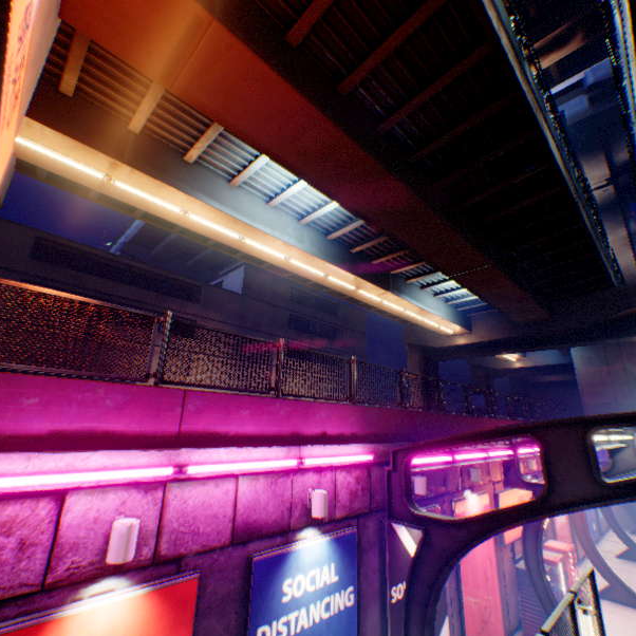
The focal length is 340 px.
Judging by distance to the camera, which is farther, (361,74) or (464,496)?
(464,496)

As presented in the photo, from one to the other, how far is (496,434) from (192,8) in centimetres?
954

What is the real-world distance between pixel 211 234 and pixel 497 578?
1616 cm

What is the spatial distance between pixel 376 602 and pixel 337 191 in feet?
35.7

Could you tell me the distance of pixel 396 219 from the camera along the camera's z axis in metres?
12.3

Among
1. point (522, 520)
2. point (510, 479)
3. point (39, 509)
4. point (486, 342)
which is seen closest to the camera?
point (39, 509)

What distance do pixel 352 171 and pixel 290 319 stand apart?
26.7 metres

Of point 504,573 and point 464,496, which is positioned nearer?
point 464,496

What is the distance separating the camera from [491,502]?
1252cm

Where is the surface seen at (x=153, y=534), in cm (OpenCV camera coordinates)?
(-225, 295, 465)

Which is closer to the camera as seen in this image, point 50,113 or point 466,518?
point 466,518

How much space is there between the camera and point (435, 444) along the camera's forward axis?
22.5 feet

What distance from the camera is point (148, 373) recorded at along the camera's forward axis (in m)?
5.56

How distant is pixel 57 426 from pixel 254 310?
2805 cm

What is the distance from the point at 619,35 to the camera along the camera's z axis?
9.14 m

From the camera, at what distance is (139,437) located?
4.79 meters

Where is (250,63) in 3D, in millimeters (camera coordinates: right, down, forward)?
(-1426, -5382, 7049)

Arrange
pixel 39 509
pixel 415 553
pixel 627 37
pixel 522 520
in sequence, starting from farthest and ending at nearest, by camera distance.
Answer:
1. pixel 627 37
2. pixel 415 553
3. pixel 522 520
4. pixel 39 509

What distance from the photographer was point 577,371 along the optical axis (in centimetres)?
2977

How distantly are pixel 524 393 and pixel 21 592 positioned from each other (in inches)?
2208

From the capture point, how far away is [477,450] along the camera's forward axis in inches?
400

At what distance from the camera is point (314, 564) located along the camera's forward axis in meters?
6.30

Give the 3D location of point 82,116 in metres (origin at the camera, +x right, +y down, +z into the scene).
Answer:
(-6.65, -5.70, 9.39)
